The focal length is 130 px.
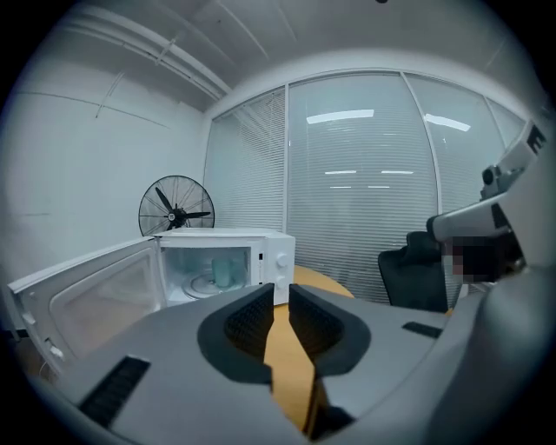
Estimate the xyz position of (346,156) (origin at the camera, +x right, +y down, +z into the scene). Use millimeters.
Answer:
(462, -457, 797)

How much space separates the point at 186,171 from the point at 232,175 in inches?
27.99

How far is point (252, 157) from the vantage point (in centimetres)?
111.8

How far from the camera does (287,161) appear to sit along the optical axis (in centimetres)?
96.2

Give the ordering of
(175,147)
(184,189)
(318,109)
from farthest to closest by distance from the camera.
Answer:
(175,147) > (184,189) > (318,109)

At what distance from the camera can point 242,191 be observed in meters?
1.164

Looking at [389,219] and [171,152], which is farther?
[171,152]

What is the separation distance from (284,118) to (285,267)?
118.4 centimetres

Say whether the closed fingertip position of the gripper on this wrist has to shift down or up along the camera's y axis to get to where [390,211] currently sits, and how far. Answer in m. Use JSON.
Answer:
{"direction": "up", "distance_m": 0.119}

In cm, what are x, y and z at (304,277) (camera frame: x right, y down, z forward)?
(13.3, 29.7, 65.8)

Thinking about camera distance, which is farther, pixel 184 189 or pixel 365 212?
pixel 184 189

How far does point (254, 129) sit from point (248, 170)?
1.445 feet

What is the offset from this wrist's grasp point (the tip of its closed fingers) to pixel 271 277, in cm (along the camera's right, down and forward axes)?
(-3.4, 12.7, 29.3)

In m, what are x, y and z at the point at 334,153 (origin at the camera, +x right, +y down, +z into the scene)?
(0.392, -0.486, 0.828)

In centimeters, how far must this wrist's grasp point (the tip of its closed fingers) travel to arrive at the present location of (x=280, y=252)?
30.0

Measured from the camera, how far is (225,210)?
126.4cm

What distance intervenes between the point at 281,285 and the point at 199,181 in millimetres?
1566

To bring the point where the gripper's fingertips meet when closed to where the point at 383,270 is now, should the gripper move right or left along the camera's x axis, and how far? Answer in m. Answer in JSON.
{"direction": "right", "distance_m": 0.505}

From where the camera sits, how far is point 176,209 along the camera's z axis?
1.024 meters

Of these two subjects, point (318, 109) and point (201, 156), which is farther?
point (201, 156)

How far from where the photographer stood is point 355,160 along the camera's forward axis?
0.773 metres

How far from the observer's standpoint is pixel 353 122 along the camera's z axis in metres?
0.754

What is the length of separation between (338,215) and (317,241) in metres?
0.230

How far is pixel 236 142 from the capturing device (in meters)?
1.201

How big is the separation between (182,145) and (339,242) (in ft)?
6.523

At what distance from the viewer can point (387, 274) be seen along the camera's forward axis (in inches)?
19.97

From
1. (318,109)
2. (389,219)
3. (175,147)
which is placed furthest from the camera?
(175,147)
